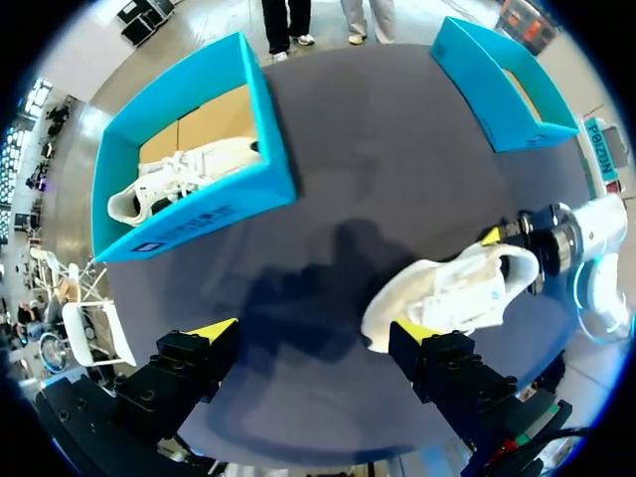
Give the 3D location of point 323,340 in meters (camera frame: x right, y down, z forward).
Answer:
(0.011, 0.154, 0.311)

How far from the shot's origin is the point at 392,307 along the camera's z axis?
24.3cm

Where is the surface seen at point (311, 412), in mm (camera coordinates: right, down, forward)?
(-9, 328, 310)

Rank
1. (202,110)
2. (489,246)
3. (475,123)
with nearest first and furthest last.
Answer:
(489,246) < (475,123) < (202,110)

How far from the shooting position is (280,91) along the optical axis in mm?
325

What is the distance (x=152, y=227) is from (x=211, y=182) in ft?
0.322

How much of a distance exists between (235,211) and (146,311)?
357 mm

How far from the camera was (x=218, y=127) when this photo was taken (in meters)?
0.330

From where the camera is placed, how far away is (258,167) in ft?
0.581

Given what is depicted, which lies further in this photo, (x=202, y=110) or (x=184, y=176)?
(x=202, y=110)

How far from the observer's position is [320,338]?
1.023 ft

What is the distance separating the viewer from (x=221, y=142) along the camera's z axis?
25.8 centimetres

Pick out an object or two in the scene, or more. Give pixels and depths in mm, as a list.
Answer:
- shoe (447,292): 209 mm

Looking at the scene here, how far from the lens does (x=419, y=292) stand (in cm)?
24.0

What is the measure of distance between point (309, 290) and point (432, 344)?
0.257 m

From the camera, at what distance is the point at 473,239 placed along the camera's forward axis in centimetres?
28.7

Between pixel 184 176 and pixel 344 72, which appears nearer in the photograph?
pixel 184 176

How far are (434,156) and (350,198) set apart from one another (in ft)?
0.563
